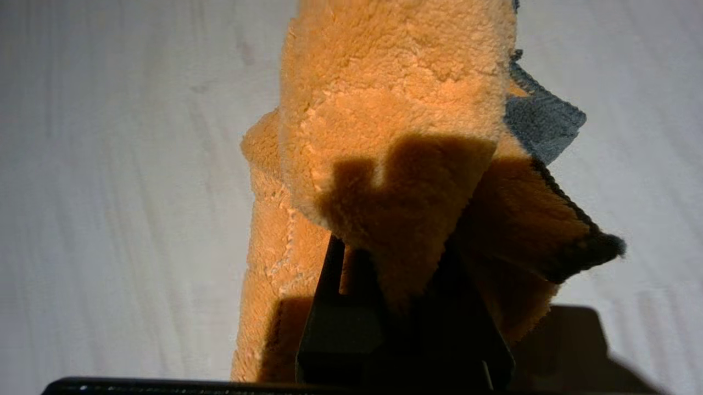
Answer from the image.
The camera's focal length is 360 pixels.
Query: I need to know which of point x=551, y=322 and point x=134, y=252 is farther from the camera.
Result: point x=134, y=252
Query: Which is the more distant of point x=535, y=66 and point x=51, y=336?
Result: point x=51, y=336
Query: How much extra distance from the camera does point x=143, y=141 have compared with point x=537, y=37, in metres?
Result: 0.033
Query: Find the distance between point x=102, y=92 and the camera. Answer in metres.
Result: 0.189
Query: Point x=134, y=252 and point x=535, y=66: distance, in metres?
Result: 0.202
